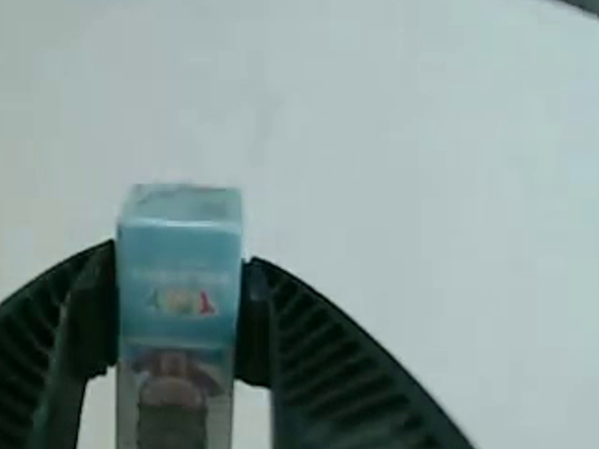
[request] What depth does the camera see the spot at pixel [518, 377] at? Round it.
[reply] around 39 cm
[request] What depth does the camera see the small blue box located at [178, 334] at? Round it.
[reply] around 13 cm
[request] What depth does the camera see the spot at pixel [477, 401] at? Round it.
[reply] around 38 cm
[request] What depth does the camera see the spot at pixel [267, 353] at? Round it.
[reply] around 13 cm
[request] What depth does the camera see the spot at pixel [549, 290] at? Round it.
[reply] around 40 cm
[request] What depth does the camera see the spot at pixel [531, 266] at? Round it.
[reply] around 40 cm
